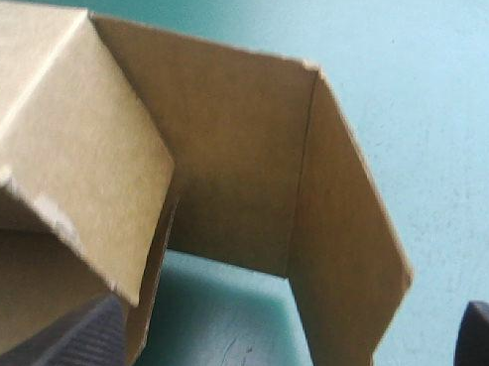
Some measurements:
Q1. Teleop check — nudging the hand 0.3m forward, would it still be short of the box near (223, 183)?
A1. No

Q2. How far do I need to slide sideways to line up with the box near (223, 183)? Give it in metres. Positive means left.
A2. 0.04

